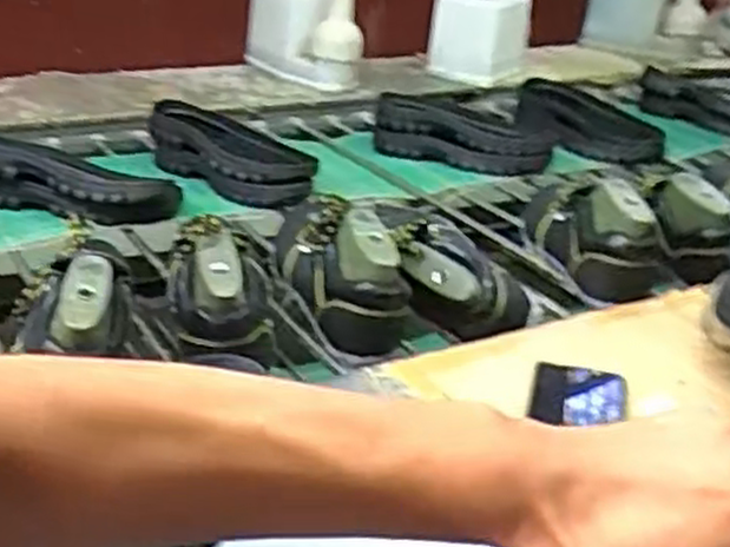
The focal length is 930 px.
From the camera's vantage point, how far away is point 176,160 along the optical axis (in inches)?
53.46

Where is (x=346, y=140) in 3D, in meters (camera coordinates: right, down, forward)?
(-0.035, -0.237, 1.664)

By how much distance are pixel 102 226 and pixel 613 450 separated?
0.881m

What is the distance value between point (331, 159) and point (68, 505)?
1.254 m

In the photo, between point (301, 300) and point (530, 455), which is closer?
point (530, 455)

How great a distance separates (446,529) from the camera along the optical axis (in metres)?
0.363

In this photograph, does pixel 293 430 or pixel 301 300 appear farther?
pixel 301 300

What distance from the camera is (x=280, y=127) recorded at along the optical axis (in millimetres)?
1675

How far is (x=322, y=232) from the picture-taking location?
0.954 meters

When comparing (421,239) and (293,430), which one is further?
(421,239)

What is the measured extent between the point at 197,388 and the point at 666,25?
7.241ft

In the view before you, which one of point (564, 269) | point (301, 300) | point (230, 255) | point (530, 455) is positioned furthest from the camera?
point (564, 269)

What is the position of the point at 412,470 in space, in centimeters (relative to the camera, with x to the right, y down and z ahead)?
(1.7, 7.4, 35.1)

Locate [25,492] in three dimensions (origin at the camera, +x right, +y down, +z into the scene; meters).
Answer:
(-0.119, 0.076, 0.317)

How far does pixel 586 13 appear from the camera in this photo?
229.5 cm

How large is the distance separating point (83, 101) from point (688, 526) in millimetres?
1423

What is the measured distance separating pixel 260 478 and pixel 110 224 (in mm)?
842

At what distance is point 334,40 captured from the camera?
70.42 inches

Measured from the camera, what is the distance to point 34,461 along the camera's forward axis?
12.48 inches

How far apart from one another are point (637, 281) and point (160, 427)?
79.2 centimetres

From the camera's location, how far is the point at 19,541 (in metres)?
0.329

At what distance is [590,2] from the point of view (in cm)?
229.4

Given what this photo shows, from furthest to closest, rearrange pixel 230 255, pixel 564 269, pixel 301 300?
pixel 564 269 → pixel 301 300 → pixel 230 255
